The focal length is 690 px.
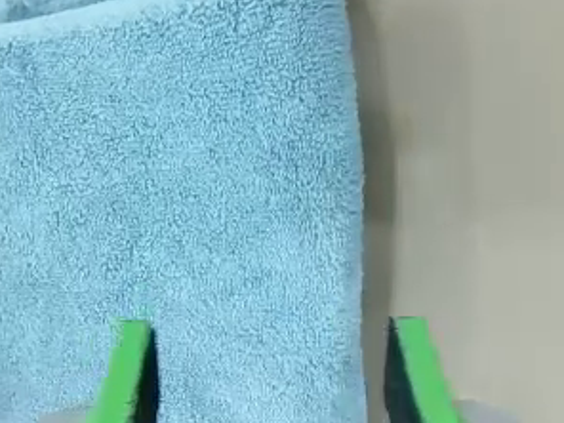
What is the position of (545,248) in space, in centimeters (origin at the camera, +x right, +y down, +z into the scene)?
(8.3, 1.2, 20.7)

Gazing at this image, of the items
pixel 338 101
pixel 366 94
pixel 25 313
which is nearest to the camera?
pixel 338 101

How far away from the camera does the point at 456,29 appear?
0.663 ft

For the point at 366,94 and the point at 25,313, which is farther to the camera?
the point at 25,313

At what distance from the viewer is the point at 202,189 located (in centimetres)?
21.5

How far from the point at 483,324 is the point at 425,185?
5.0 cm

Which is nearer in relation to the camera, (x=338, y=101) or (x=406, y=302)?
(x=338, y=101)

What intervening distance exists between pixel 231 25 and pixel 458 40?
0.069 m

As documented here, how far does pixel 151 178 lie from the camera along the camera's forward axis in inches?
8.74

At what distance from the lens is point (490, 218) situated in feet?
0.692

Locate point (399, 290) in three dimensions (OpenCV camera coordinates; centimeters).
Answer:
(3.9, 2.6, 22.5)

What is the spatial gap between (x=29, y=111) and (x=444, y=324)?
0.164 m

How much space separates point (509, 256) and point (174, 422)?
123 mm

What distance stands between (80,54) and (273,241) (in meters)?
0.093

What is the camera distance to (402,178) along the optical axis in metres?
0.217

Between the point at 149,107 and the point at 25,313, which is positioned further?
the point at 25,313

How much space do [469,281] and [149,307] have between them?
0.346 feet

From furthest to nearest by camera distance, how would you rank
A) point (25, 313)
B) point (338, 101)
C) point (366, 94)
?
1. point (25, 313)
2. point (366, 94)
3. point (338, 101)

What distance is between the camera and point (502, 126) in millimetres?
204

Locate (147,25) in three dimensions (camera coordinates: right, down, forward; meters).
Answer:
(-0.043, -0.059, 0.213)

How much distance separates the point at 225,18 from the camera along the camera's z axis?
7.81 inches

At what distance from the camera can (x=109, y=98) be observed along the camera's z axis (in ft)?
0.736

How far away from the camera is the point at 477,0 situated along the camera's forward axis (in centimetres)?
19.8
